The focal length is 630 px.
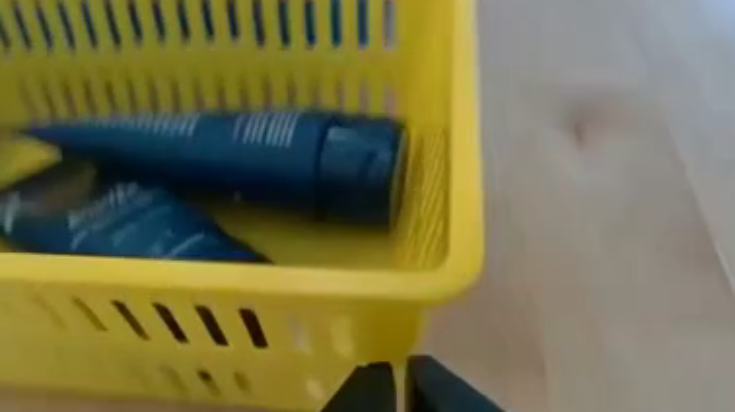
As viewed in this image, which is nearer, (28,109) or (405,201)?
(405,201)

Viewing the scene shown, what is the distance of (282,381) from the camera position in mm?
119

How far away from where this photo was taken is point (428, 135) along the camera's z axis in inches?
6.24

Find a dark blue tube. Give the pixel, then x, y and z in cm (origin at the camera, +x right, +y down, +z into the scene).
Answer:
(259, 156), at (-2.7, -1.2, 16.0)

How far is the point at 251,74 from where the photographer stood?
0.182 meters

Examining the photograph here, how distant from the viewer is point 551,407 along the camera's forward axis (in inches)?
5.16

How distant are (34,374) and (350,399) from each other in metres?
0.083

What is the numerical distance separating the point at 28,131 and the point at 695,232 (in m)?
0.188

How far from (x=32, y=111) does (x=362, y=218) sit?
0.111 metres

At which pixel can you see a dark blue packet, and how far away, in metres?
(104, 218), 0.153 metres

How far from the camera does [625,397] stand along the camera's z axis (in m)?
0.132

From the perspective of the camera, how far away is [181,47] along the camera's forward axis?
179 millimetres

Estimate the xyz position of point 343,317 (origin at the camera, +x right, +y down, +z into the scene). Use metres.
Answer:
(-0.004, 0.017, 0.095)

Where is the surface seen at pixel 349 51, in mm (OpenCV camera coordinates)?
(-5, -42, 176)

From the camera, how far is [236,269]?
0.093m

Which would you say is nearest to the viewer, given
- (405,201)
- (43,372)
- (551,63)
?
(43,372)

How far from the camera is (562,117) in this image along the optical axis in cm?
19.3

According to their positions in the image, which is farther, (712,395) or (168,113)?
(168,113)

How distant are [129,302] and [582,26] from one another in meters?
0.185
